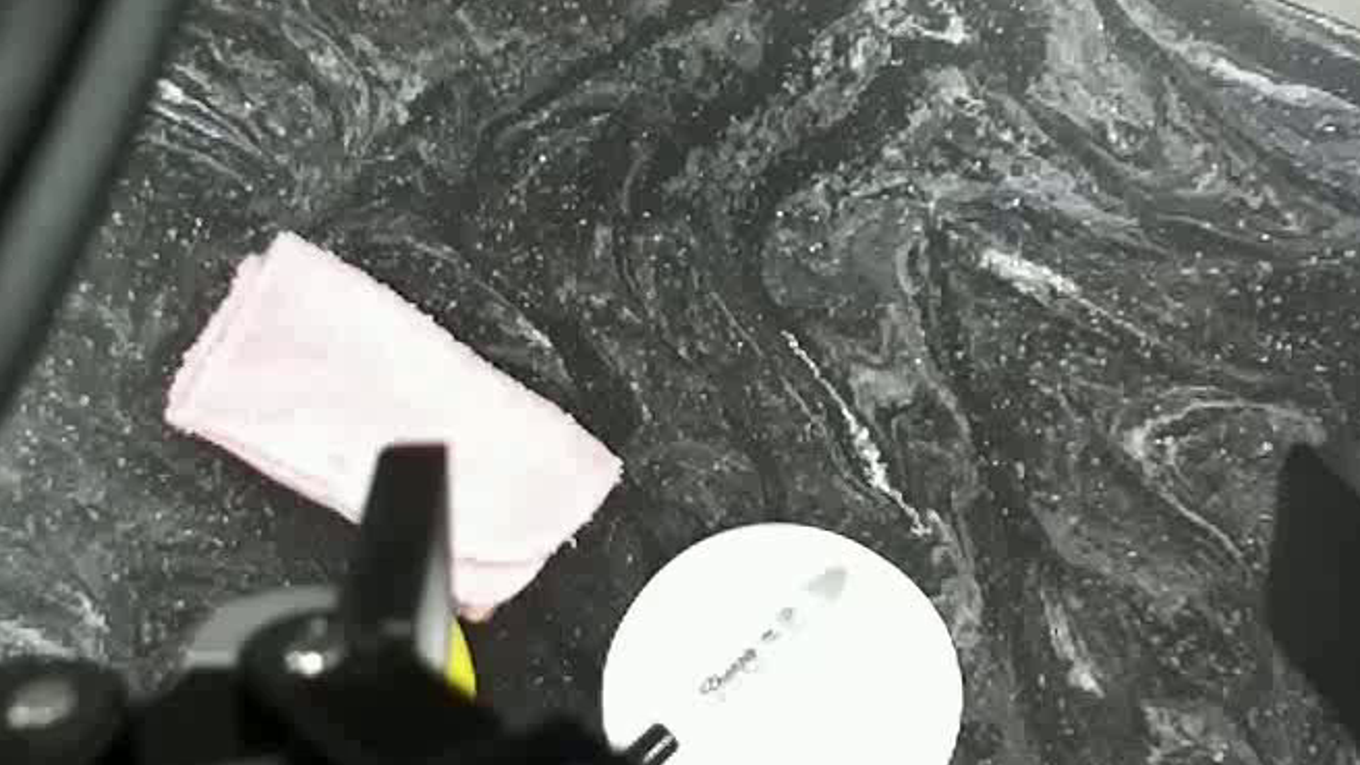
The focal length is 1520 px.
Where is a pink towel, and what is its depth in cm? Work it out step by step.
Pixel: (324, 374)
Edge pixels: (215, 315), (565, 540)
Size in pixels = √((565 − 215)² + (540 − 315)²) = 416 px
Real size ≈ 14.2 cm
Depth = focal length × real size ÷ size in pixels = 1520 × 14.2 ÷ 416 = 51.9 cm
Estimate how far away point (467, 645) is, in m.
0.548
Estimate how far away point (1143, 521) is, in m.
0.541
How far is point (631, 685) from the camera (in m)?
0.509
